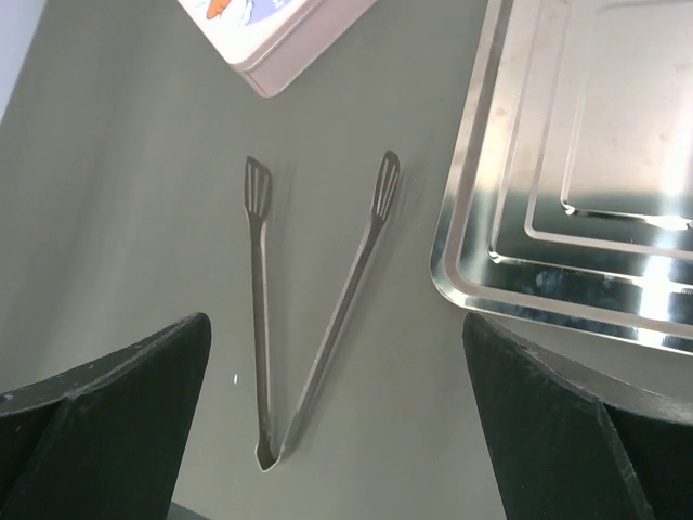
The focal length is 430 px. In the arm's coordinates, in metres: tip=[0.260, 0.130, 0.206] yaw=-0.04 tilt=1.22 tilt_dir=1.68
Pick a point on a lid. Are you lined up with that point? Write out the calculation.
Lid: pixel (244, 29)
Spot straight below the gripper: (436, 364)
Gap right in the picture ≈ -0.151 m
Gap up in the picture ≈ 0.312 m
Picture right, in the arm's axes = (cos(yaw), sin(yaw)) = (cos(-0.04), sin(-0.04)) = (0.999, -0.040)
Picture up, in the arm's axes = (-sin(yaw), cos(yaw)) = (0.040, 0.999)
Move = gap right × picture right + gap up × picture up = -0.151 × (0.999, -0.040) + 0.312 × (0.040, 0.999) = (-0.138, 0.318) m
Target = tip + move = (0.260, 0.130) + (-0.138, 0.318) = (0.122, 0.448) m
Distance to move = √((-0.138)² + 0.318²) = 0.347 m
Lined up (within 0.02 m)? 0.347 ≥ 0.02, so no
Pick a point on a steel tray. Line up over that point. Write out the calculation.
Steel tray: pixel (566, 221)
Spot straight below the gripper: (436, 364)
Gap right in the picture ≈ 0.103 m
Gap up in the picture ≈ 0.098 m
Picture right, in the arm's axes = (cos(yaw), sin(yaw)) = (cos(-0.04), sin(-0.04)) = (0.999, -0.040)
Picture up, in the arm's axes = (-sin(yaw), cos(yaw)) = (0.040, 0.999)
Move = gap right × picture right + gap up × picture up = 0.103 × (0.999, -0.040) + 0.098 × (0.040, 0.999) = (0.107, 0.094) m
Target = tip + move = (0.260, 0.130) + (0.107, 0.094) = (0.367, 0.224) m
Distance to move = √(0.107² + 0.094²) = 0.142 m
Lined up before moving (within 0.02 m)? 0.142 ≥ 0.02, so no
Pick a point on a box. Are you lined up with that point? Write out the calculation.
Box: pixel (267, 40)
Spot straight below the gripper: (436, 364)
Gap right in the picture ≈ -0.125 m
Gap up in the picture ≈ 0.293 m
Picture right, in the arm's axes = (cos(yaw), sin(yaw)) = (cos(-0.04), sin(-0.04)) = (0.999, -0.040)
Picture up, in the arm's axes = (-sin(yaw), cos(yaw)) = (0.040, 0.999)
Move = gap right × picture right + gap up × picture up = -0.125 × (0.999, -0.040) + 0.293 × (0.040, 0.999) = (-0.113, 0.298) m
Target = tip + move = (0.260, 0.130) + (-0.113, 0.298) = (0.147, 0.428) m
Distance to move = √((-0.113)² + 0.298²) = 0.319 m
Lined up (within 0.02 m)? 0.319 ≥ 0.02, so no
